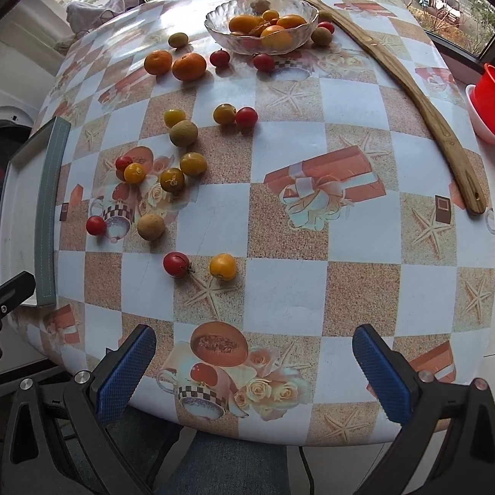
Query: What's the depth of the red tomato at <176, 264> in this frame? Round it. Answer in a sentence.
Result: The red tomato at <176, 264> has a depth from the camera of 18cm.
Query: What distance is there between the red tomato at <176, 264> and the yellow tomato at <223, 267>? Round it. Answer in a sentence.
Result: The vector from the red tomato at <176, 264> to the yellow tomato at <223, 267> has a length of 4cm.
Query: Looking at the yellow tomato at <223, 267>, how wide is it? Round it. Tell me briefly.
Result: Measured across, the yellow tomato at <223, 267> comes to 2cm.
